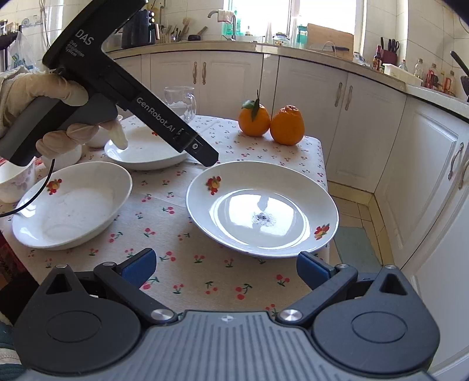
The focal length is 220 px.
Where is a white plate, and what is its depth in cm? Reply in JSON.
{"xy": [263, 209], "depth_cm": 27.7}
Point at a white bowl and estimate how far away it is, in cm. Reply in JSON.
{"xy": [147, 152], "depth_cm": 39.5}
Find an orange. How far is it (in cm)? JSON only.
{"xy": [287, 124], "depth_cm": 44.3}
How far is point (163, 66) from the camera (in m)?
1.167
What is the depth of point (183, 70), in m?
1.152
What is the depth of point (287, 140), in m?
0.463
